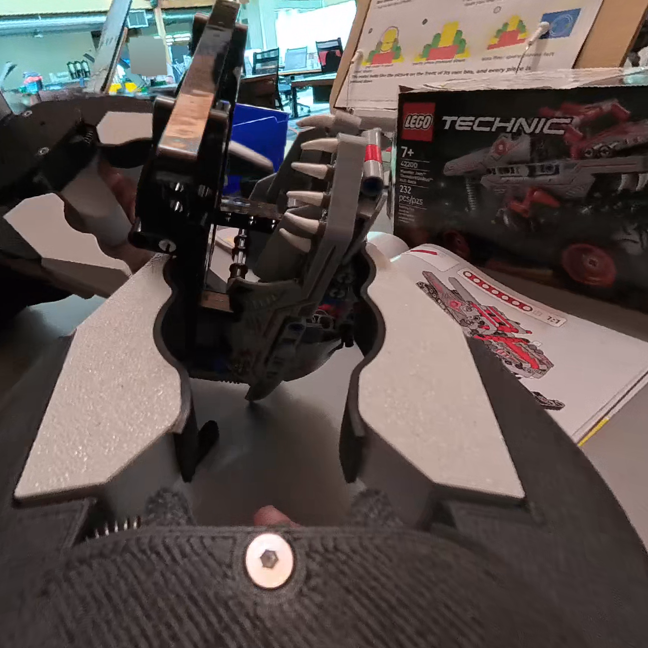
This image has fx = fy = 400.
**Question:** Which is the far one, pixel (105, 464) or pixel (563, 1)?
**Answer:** pixel (563, 1)

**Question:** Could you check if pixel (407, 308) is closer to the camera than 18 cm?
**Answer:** yes

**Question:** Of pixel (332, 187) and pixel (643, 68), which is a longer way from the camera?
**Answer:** pixel (643, 68)

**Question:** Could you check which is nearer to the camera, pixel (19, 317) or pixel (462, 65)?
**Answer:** pixel (19, 317)

